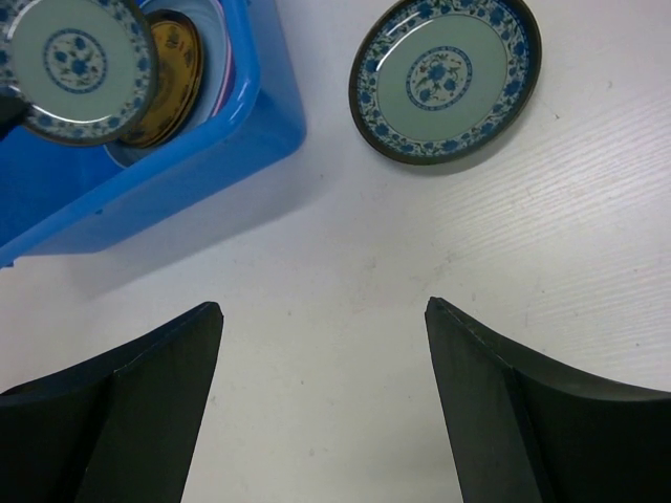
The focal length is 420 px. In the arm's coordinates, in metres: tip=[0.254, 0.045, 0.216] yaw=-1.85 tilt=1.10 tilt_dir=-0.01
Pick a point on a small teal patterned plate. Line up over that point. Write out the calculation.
Small teal patterned plate: at (446, 70)
Where the gripper would land: (449, 314)
Gap right in the picture ~ 0.011 m
Gap up in the picture ~ 0.195 m
Picture right, in the arm's axes = (cos(yaw), sin(yaw)) = (cos(-1.85), sin(-1.85)) = (-0.276, -0.961)
Picture up, in the arm's axes = (-sin(yaw), cos(yaw)) = (0.961, -0.276)
Move = gap right * picture right + gap up * picture up = 0.011 * (-0.276, -0.961) + 0.195 * (0.961, -0.276) = (0.184, -0.064) m
Target = tip + move = (0.254, 0.045) + (0.184, -0.064) = (0.438, -0.019) m
Length of the move = sqrt(0.184**2 + (-0.064)**2) = 0.195 m
Lined up before the move (within 0.02 m)? 0.195 >= 0.02, so no
